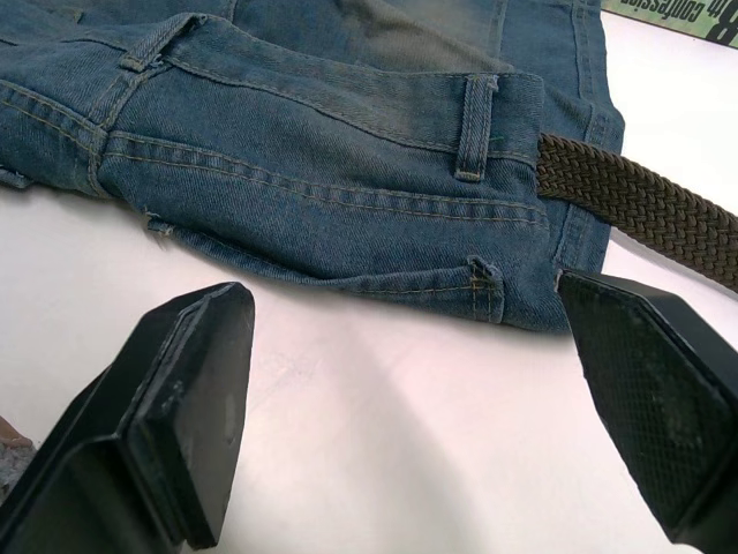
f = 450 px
Query: Distance of the surface at column 635, row 459 from the lens?
(1) 2 centimetres (2) 3 centimetres (3) 7 centimetres
Result: 3
Query: Now determine: the surface at column 42, row 231 or the surface at column 332, row 74, which is farther from the camera?
(1) the surface at column 42, row 231 (2) the surface at column 332, row 74
Result: 2
Query: What's the distance to the surface at column 408, row 225 from the camera position?
(1) 11 centimetres (2) 17 centimetres
Result: 2
Query: Find the real distance, not the image one, between the surface at column 408, row 225 and the surface at column 145, row 362.
(1) 21 centimetres (2) 12 centimetres
Result: 2
Query: Give the depth of the surface at column 133, row 182 relative to the camera.
(1) 17 centimetres (2) 34 centimetres (3) 9 centimetres (4) 4 centimetres
Result: 1
Query: How far apart, point to point, are the surface at column 668, row 345 and the surface at column 42, row 231?
(1) 21 centimetres (2) 33 centimetres (3) 13 centimetres (4) 8 centimetres
Result: 1
Query: How far is the surface at column 145, row 362 from where the picture was taken?
(1) 3 centimetres (2) 2 centimetres (3) 6 centimetres
Result: 3
